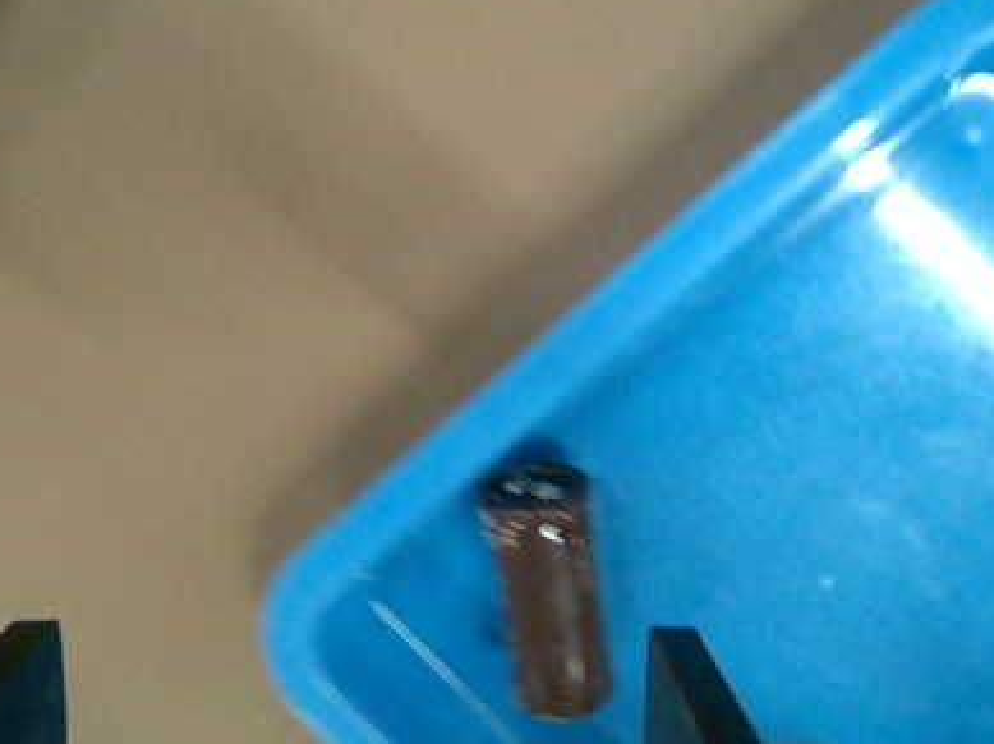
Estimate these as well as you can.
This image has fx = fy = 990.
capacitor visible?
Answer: yep
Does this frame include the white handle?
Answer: nope
